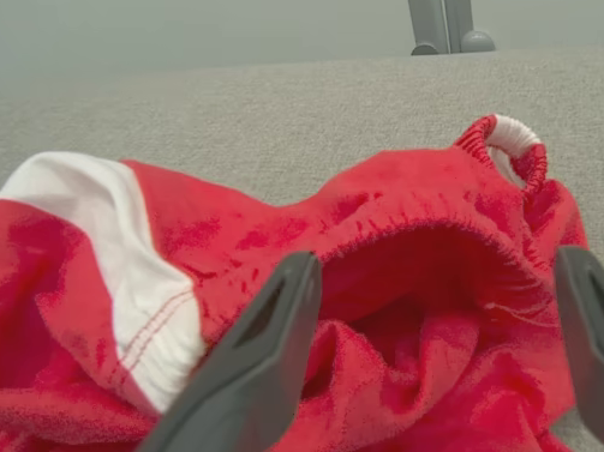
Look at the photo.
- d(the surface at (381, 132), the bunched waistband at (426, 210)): 18.6 cm
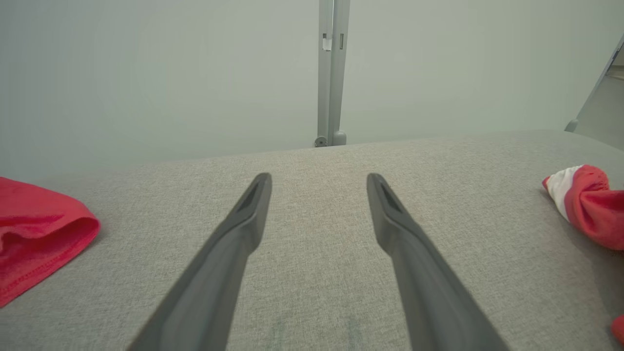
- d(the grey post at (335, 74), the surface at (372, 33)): 12.8 cm
